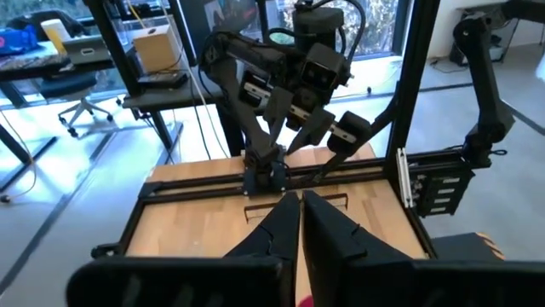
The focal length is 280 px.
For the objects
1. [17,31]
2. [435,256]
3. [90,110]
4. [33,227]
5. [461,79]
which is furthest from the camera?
[90,110]

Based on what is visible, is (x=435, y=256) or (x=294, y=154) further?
(x=294, y=154)

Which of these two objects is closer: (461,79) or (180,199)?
(180,199)

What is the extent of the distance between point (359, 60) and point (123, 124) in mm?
2751

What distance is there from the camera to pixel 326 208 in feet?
0.289

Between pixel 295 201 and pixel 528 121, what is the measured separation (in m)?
2.756

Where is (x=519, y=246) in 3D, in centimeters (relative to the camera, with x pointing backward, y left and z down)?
(-133.7, -119.5, 44.5)

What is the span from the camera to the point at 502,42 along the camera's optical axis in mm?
2607

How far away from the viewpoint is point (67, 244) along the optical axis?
176.4 cm

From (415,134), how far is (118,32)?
6.659 ft

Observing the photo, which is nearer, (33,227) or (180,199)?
(180,199)

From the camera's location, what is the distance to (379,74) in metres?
2.909

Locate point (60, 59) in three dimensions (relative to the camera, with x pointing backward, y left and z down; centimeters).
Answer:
(-174.2, 136.9, -61.8)

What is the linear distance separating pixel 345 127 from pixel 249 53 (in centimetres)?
24.3

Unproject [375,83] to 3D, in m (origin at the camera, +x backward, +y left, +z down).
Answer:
(-2.771, -1.008, -0.734)

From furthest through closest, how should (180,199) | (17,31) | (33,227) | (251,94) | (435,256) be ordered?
(17,31), (33,227), (180,199), (435,256), (251,94)

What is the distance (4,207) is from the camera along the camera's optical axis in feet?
6.942

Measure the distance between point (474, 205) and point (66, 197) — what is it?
2811mm

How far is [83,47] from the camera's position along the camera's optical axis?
165.8 centimetres

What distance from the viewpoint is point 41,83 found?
9.613 feet

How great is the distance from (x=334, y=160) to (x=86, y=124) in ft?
10.608

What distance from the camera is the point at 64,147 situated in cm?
270.5

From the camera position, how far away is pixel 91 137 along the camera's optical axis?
9.159ft
